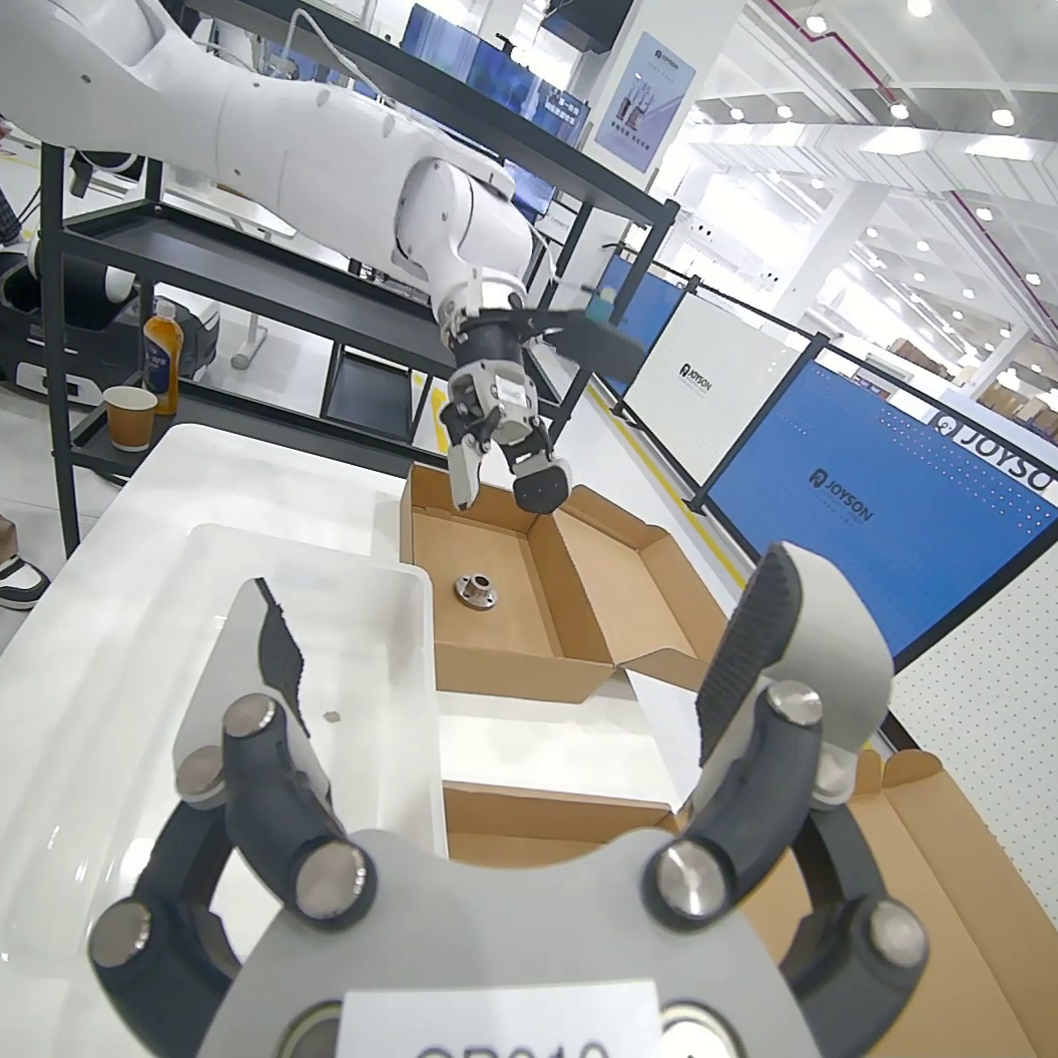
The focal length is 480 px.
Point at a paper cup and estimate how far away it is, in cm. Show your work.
Pixel: (131, 409)
Edge pixels: (129, 387), (129, 451)
Size in pixels = 451 - 387 = 64 px
Real size: about 9.9 cm
Distance from the camera = focal length * real size / size in pixels = 480 * 9.9 / 64 = 74.2 cm
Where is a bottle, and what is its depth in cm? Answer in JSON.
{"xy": [162, 336], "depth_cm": 73.5}
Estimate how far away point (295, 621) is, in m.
0.423
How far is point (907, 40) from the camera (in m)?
2.801
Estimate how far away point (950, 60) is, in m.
2.759
